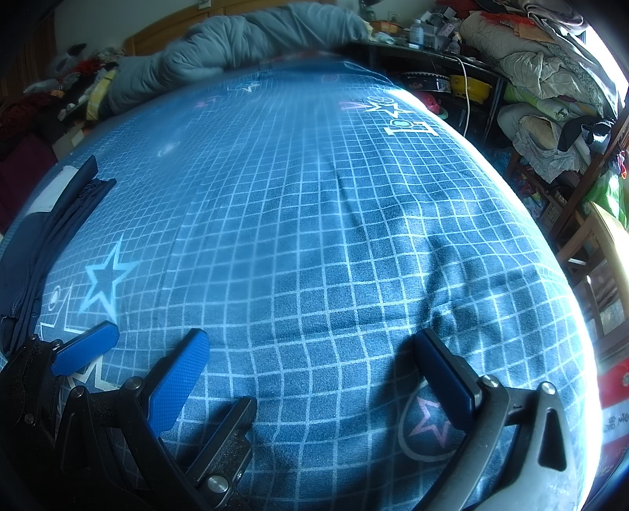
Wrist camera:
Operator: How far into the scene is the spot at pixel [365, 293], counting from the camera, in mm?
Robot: ~140 mm
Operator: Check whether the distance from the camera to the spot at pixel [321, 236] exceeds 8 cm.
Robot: yes
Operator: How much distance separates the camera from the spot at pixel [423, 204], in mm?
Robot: ~178 mm
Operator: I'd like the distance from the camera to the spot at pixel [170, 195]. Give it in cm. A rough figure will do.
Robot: ~20 cm
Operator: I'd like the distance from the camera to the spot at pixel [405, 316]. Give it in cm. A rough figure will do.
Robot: ~13 cm
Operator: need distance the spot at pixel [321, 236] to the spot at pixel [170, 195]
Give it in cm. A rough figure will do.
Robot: ~17 cm
